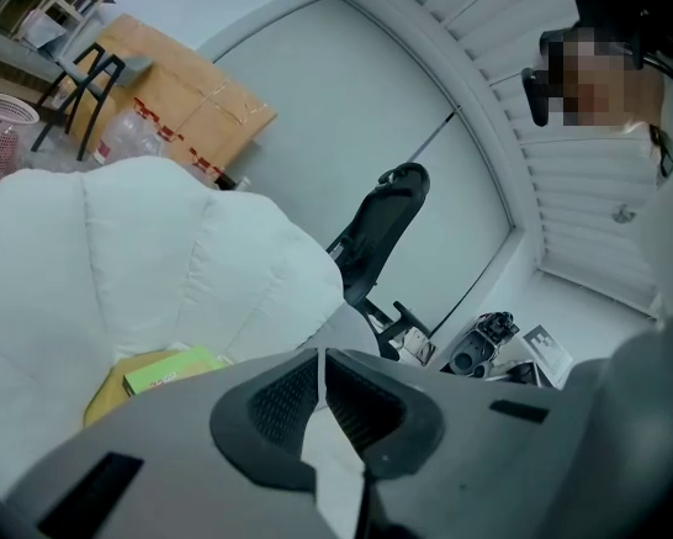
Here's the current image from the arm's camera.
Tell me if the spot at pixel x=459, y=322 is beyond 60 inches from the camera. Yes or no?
Yes
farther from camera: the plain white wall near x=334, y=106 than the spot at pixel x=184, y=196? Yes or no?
Yes
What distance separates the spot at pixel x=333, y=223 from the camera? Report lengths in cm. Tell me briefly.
From the viewpoint of this photo, the spot at pixel x=333, y=223 is 136.2 centimetres away.
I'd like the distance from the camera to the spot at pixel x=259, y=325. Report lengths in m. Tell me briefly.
Looking through the camera, the spot at pixel x=259, y=325 is about 0.371 metres away.
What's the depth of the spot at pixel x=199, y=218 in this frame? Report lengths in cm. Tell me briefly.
Relative to the camera, the spot at pixel x=199, y=218 sits at a depth of 27.7 centimetres.
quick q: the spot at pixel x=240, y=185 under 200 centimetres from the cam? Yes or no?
Yes
